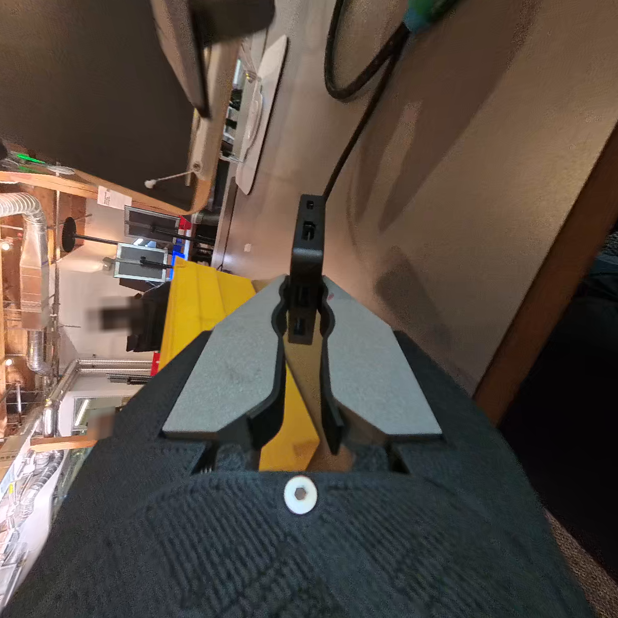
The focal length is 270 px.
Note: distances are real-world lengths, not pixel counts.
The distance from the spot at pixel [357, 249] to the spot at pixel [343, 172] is 72 mm.
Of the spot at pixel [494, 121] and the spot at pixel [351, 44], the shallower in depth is the spot at pixel [494, 121].
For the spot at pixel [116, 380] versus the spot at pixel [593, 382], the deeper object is the spot at pixel [116, 380].
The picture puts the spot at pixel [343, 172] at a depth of 213 mm.
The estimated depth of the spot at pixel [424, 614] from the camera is 39 mm.
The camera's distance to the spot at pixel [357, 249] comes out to 186 mm.
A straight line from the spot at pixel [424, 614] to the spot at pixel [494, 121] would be 154 mm long.
